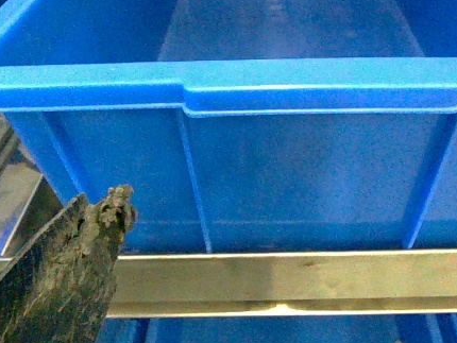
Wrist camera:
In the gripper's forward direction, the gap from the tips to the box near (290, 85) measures 0.080 metres.
